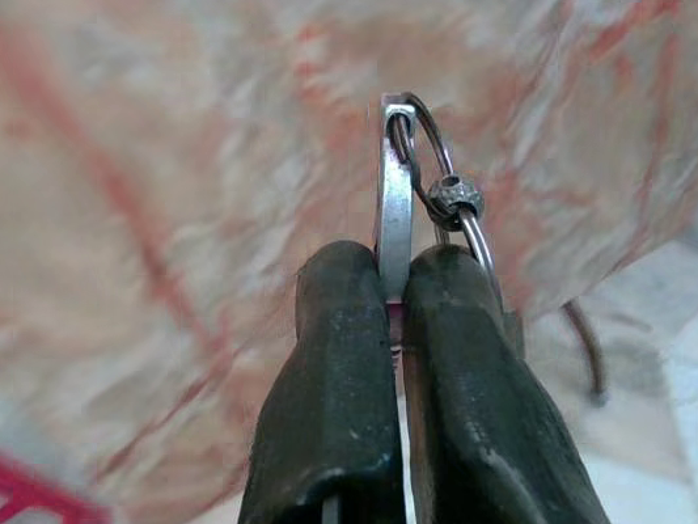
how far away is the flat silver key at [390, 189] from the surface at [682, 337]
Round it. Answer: The distance is about 1.05 m.
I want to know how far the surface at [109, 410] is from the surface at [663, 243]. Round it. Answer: About 0.77 m apart.
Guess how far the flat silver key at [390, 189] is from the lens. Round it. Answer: I'd say 0.09 m.
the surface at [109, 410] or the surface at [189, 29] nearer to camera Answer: The surface at [189, 29] is the nearer one.
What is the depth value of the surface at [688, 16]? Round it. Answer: Roughly 0.54 m from the viewpoint.
